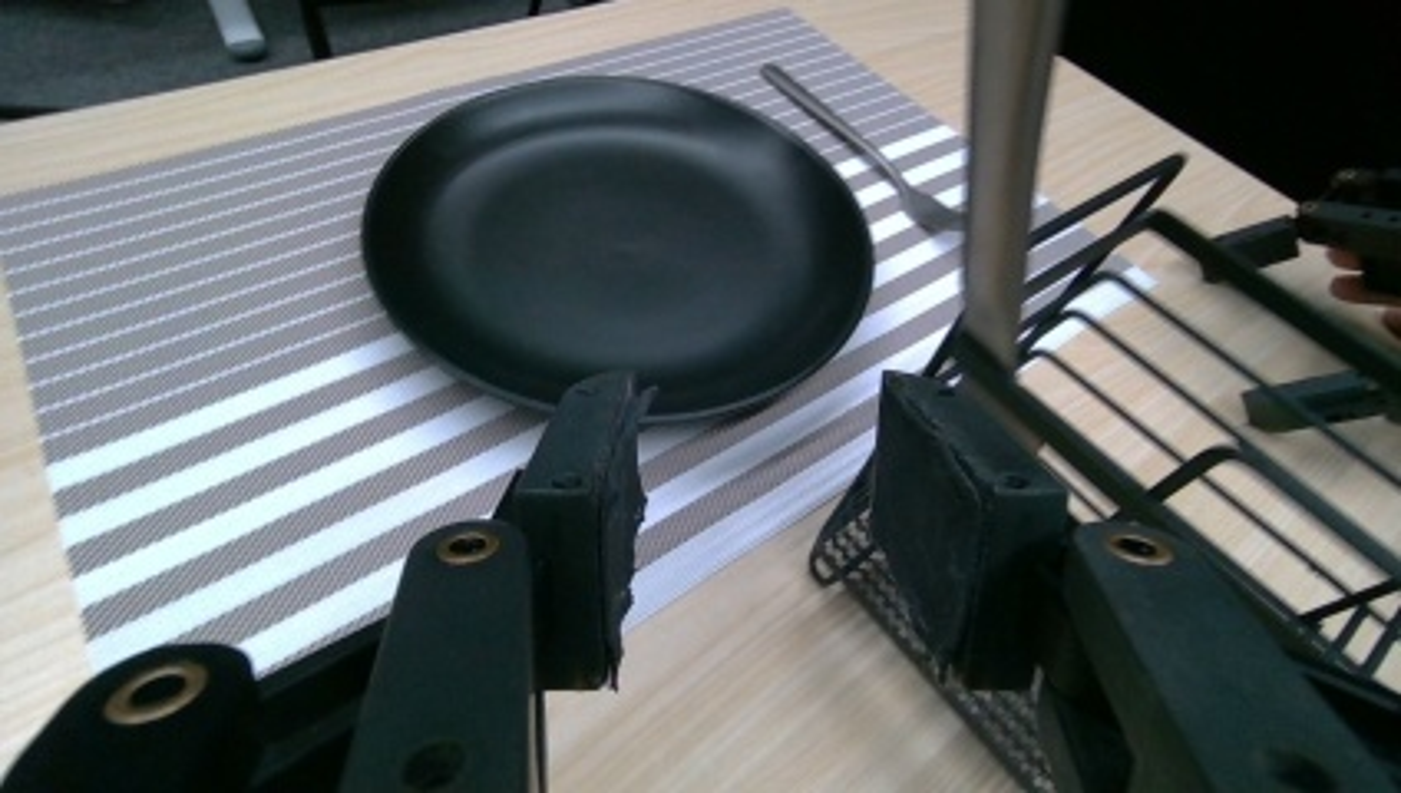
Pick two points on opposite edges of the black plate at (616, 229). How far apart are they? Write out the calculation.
Actual size ≈ 20.5 cm
Edge pixels: (364, 222), (871, 270)
Size in the image = √((871 − 364)² + (270 − 222)²) = 509 px
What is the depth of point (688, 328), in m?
0.29
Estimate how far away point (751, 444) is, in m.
0.27
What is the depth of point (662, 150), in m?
0.35
